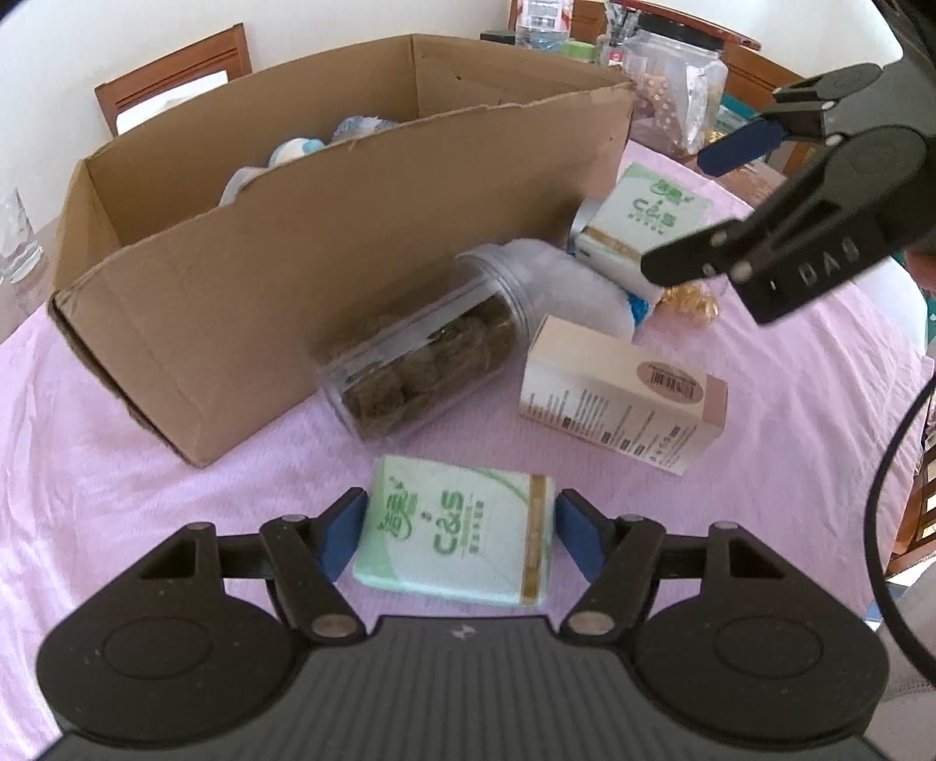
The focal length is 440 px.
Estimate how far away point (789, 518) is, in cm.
15.0
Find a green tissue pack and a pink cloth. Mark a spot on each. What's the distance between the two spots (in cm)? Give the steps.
Green tissue pack: pixel (469, 535), depth ≈ 13.0 cm
Pink cloth: pixel (823, 384), depth ≈ 19.3 cm
Difference across the image ≈ 21.7 cm
Depth difference = 19.3 − 13.0 = 6.3 cm
Distance = √(difference across the image² + depth difference²) = √(21.7² + 6.3²) = 22.6 cm
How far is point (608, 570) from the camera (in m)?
0.075
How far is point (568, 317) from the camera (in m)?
0.172
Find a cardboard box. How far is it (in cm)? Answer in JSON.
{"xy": [602, 389], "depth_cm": 14.7}
